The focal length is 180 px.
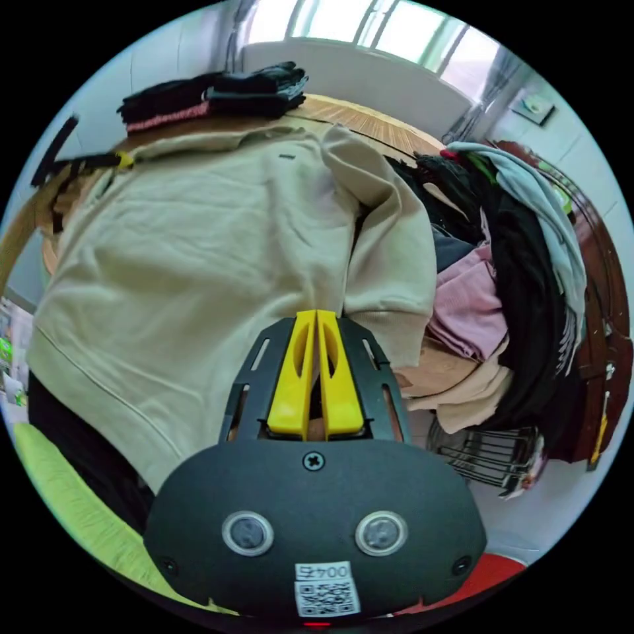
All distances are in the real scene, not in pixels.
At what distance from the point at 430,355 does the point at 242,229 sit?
1.025 ft

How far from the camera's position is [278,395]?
2.73 inches

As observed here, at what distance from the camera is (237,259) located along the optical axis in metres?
0.197

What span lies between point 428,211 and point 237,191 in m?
0.389

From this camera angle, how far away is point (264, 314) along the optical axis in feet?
0.617

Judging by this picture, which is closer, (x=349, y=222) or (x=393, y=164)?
(x=349, y=222)

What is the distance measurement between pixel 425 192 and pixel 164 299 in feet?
1.919

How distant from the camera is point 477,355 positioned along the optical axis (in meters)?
0.182

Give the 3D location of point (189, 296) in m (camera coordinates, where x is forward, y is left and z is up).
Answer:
(0.187, 0.154, 0.030)

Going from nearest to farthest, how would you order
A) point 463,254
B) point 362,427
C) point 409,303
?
point 362,427 → point 409,303 → point 463,254

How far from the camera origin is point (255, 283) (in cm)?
19.3

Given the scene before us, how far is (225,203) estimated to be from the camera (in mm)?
225

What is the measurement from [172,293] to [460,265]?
0.426 metres

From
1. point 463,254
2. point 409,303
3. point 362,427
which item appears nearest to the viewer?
point 362,427

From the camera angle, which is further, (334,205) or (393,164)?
(393,164)

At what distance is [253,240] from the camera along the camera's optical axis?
0.207 meters

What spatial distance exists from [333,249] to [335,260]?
0.016m

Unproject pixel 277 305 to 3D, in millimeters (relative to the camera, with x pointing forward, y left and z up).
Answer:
(187, 42, 17)

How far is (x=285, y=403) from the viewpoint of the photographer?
2.63 inches

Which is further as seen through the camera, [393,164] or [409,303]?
[393,164]

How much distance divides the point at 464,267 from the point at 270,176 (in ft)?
1.206

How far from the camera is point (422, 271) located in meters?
0.214

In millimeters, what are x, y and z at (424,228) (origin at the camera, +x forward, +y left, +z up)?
(250, -173, 152)
